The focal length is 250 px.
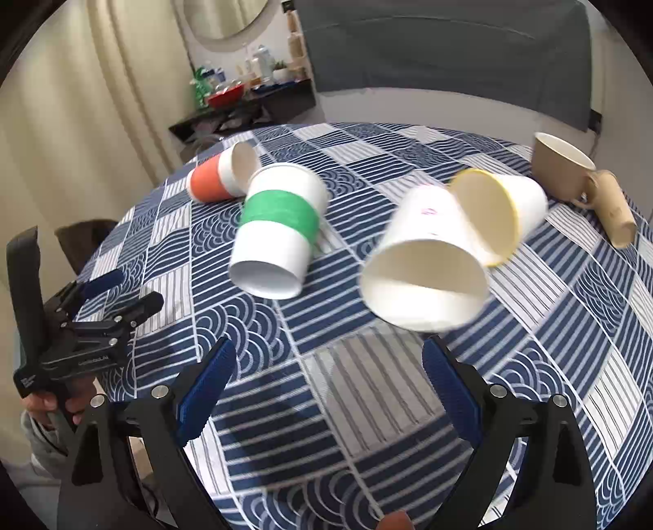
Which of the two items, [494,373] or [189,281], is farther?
[189,281]

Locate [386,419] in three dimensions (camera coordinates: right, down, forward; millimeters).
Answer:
(35, 84, 121)

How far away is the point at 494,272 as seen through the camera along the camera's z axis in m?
0.171

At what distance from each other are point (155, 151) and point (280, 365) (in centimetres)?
122.3

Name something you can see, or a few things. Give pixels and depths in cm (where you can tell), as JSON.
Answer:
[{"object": "tan cylinder", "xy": [612, 208]}, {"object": "green-banded cup", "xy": [278, 232], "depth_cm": 16.3}, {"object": "brown mug", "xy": [559, 171]}, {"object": "plain white paper cup", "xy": [425, 265], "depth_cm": 14.1}, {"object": "yellow-rimmed cup", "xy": [502, 212], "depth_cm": 14.1}]

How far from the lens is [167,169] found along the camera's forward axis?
0.982 m

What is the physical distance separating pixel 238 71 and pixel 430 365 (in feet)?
4.344

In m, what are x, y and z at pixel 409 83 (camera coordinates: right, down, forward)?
(0.320, -0.705, 0.708)

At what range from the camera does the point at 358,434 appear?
11.9cm

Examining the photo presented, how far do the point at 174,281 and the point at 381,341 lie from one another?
0.689 feet

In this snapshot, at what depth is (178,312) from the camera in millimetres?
200

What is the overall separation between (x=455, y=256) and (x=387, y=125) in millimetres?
412

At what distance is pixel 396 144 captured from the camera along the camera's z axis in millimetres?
355

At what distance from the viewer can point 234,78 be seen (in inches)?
34.60

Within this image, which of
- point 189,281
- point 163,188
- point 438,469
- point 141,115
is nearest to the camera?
point 438,469

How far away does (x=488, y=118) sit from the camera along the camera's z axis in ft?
2.159

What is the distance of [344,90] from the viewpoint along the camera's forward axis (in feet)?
2.758

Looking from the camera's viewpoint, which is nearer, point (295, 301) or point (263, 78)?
point (295, 301)
